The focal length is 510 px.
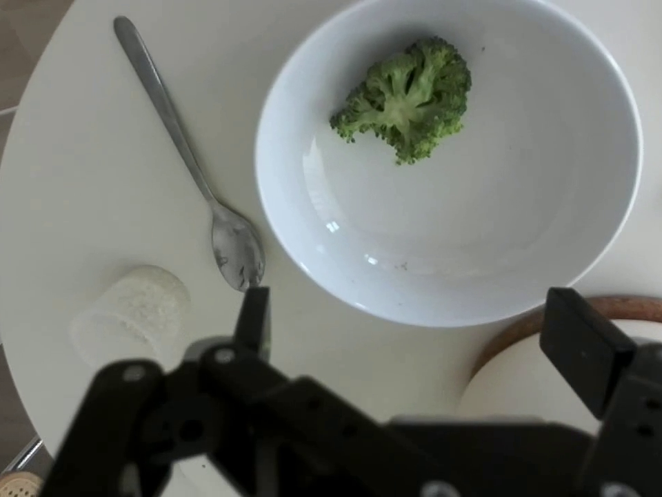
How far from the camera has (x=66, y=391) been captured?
51.2 cm

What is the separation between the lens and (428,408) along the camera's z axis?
41.0cm

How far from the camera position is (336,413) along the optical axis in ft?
0.292

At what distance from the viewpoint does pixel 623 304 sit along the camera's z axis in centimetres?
32.0

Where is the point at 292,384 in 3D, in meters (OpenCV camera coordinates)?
(-0.007, 0.026, 0.097)

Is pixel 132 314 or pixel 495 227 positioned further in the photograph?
pixel 132 314

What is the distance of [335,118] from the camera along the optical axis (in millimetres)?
280

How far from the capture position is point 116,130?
0.332 m

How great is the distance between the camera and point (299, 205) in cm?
30.0

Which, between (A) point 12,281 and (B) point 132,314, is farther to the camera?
(A) point 12,281

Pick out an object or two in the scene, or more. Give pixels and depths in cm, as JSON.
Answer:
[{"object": "white bowl", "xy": [505, 186], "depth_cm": 29.2}, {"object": "broccoli", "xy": [409, 101], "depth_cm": 24.9}]

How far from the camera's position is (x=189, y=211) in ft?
1.166

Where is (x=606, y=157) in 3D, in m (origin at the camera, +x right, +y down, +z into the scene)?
(0.126, -0.042, 0.238)

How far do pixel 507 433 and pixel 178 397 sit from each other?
0.221ft

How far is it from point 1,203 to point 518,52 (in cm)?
38.2

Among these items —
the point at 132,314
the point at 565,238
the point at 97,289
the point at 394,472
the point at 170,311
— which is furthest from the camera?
the point at 97,289
